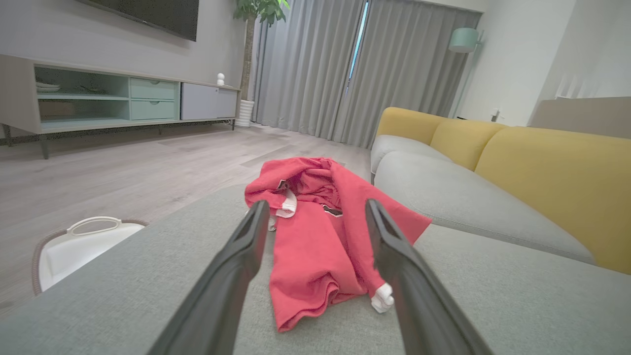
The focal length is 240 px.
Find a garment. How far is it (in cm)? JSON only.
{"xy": [320, 232], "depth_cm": 26.4}
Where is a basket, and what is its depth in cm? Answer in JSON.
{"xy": [84, 241], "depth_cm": 60.7}
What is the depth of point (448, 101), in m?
3.294
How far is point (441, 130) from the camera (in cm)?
242.5
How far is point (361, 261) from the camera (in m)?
0.257
